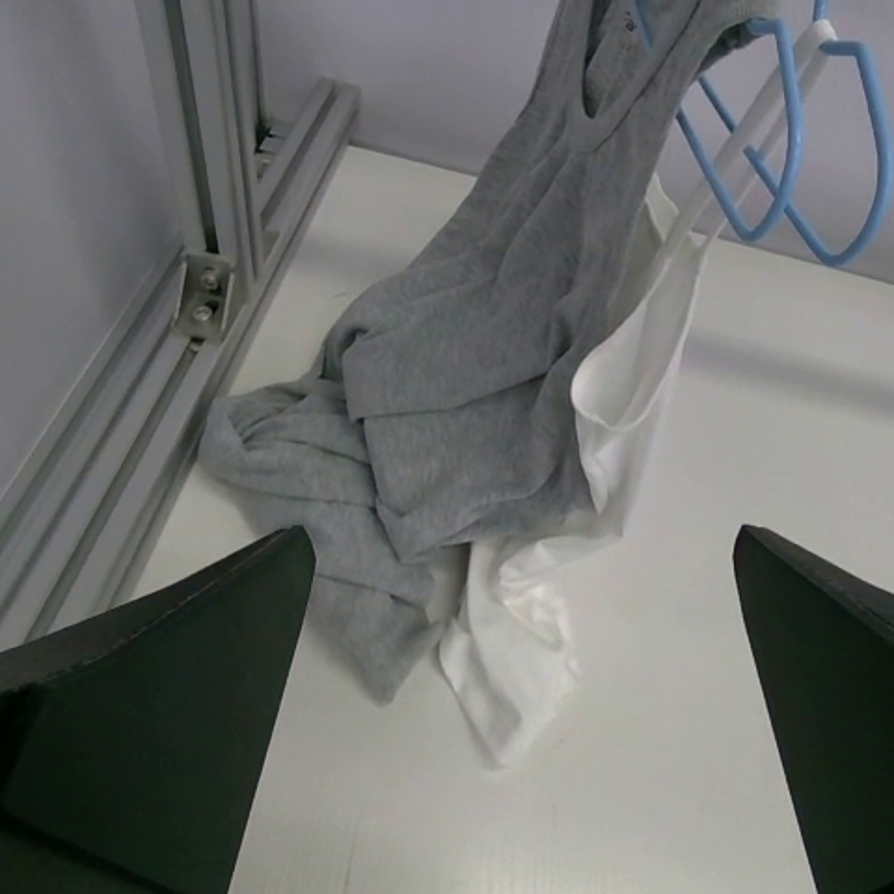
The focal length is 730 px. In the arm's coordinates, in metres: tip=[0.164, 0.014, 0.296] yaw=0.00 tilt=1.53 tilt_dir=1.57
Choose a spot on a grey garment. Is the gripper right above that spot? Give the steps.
Grey garment: pixel (433, 438)
Going straight down, the gripper lands at: (422, 819)
Offset right in the picture ~ -0.016 m
Offset up in the picture ~ 0.186 m
Picture right, in the arm's axes = (cos(yaw), sin(yaw)) = (cos(0.00), sin(0.00)) = (1.000, 0.000)
Picture up, in the arm's axes = (-sin(yaw), cos(yaw)) = (0.000, 1.000)
Move = offset right * picture right + offset up * picture up = -0.016 * (1.000, 0.000) + 0.186 * (0.000, 1.000) = (-0.016, 0.186) m
Target = tip + move = (0.164, 0.014) + (-0.016, 0.186) = (0.148, 0.200) m
Length of the move = sqrt((-0.016)**2 + 0.186**2) = 0.187 m
Lined up (within 0.02 m)? 0.187 >= 0.02, so no
